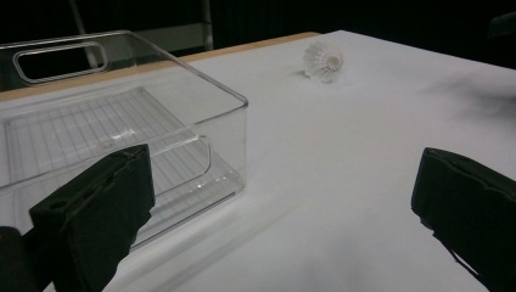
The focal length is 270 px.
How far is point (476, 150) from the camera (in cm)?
27.4
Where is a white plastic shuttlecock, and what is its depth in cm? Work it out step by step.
Location: (323, 57)
Edges: (304, 62), (342, 62)
Apparent size = 342 − 304 = 38 px
Actual size ≈ 6.2 cm
Distance = focal length × actual size / apparent size = 270 × 6.2 / 38 = 44.1 cm
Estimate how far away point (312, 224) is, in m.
0.193
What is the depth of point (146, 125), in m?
0.293
